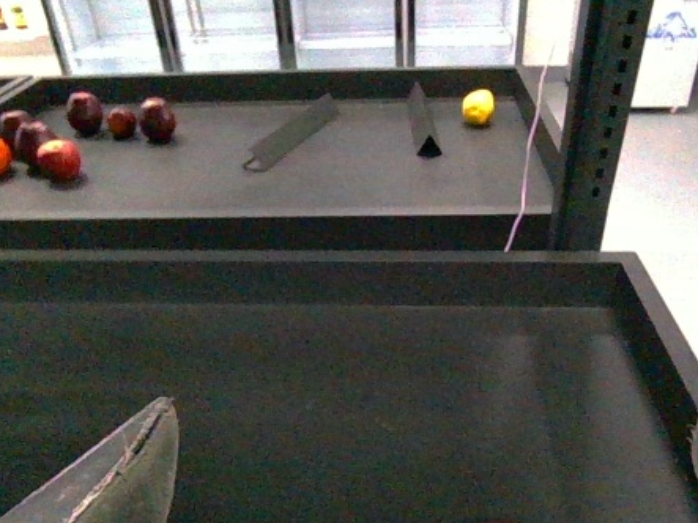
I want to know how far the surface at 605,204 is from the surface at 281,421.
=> 47.7 centimeters
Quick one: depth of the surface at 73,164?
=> 117.9 centimeters
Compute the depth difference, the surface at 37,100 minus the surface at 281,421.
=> 83.7 centimeters
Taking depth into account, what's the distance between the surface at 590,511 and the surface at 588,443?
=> 8.8 centimeters
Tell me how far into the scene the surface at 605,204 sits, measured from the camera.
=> 77.6 centimeters
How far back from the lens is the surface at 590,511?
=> 54.1 centimeters
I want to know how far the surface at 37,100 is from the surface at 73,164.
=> 43.4 centimeters
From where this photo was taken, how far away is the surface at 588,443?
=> 61.5 centimeters
